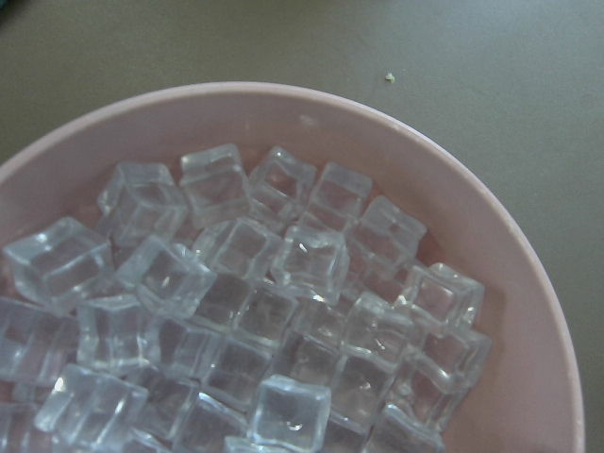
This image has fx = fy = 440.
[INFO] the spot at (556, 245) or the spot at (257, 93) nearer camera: the spot at (257, 93)
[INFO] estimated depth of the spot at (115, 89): 8.8 in
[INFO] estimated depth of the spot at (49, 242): 5.5 in
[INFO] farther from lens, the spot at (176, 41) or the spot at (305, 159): the spot at (176, 41)
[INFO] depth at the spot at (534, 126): 10.6 in
